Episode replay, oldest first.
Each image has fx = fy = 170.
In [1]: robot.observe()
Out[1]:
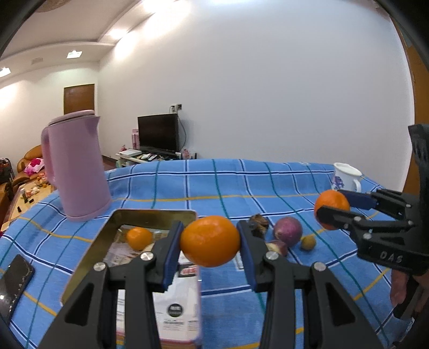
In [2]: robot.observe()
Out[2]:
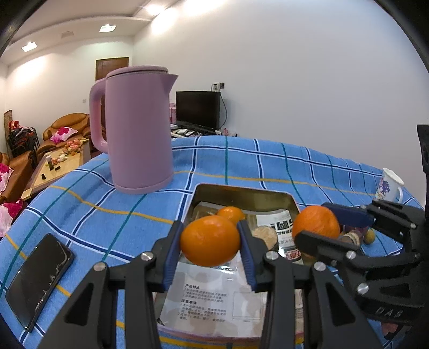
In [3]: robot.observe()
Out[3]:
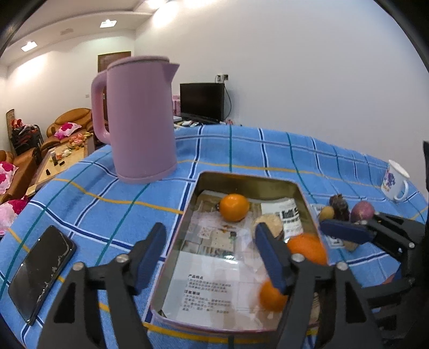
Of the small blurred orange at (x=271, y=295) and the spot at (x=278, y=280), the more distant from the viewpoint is the small blurred orange at (x=271, y=295).
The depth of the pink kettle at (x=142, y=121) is 23.8 cm.
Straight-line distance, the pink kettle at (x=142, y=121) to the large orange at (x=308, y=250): 27.8 cm.
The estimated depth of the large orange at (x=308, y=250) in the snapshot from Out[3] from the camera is 10.5 cm.
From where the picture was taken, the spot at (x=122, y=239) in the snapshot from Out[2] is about 18.8 cm away.
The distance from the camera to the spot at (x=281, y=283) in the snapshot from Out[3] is 6.6 cm.
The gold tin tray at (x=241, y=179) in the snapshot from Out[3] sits 23.9 cm from the camera.
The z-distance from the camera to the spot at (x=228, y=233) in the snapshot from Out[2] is 9.7 cm.
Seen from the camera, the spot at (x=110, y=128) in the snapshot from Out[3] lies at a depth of 24.5 cm.
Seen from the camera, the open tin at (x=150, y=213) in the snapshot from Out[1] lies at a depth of 25.9 cm.
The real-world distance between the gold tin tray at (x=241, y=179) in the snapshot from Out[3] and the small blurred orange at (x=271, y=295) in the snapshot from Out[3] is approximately 16.9 cm.
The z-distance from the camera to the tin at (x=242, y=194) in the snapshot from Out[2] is 24.6 cm.
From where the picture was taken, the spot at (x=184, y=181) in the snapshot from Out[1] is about 40.7 cm away.
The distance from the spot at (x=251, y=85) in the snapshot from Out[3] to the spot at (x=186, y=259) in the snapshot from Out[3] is 170.4 cm.
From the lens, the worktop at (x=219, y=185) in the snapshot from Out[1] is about 41.7 cm away.
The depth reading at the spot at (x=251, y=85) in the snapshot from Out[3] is 141.1 cm.
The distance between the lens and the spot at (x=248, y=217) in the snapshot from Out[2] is 25.0 cm.
